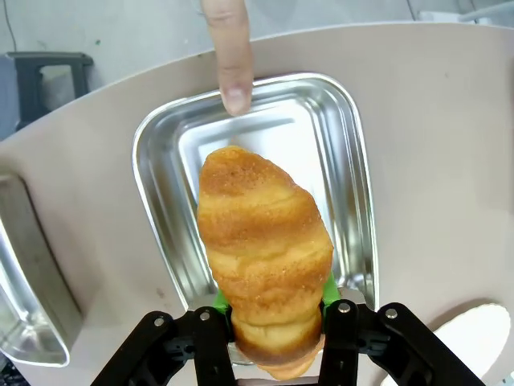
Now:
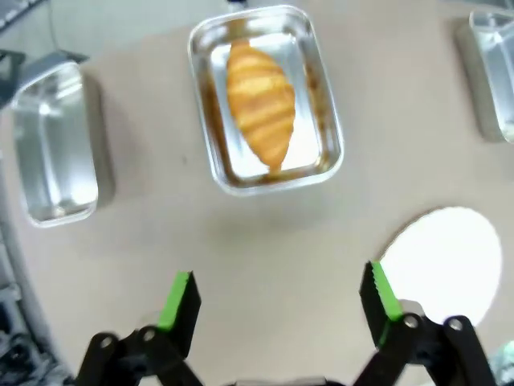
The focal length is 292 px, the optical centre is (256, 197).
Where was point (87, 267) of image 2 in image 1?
[75, 373]
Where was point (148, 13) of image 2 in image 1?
out of view
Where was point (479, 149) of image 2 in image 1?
out of view
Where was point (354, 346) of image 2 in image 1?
out of view
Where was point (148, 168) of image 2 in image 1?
[115, 297]
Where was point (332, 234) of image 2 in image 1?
hidden
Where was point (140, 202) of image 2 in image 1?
[116, 329]
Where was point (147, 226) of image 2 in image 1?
hidden
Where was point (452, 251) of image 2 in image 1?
[465, 340]
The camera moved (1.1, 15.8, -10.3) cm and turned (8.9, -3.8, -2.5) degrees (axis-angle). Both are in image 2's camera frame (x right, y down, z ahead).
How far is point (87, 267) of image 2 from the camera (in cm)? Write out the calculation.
Same point in image 1: (75, 373)
Lens distortion: too large to triangulate
Estimated depth ≈ 35.2 cm
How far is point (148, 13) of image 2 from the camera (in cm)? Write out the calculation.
Same point in image 1: out of view, so can't triangulate
Estimated depth ≈ 118.0 cm
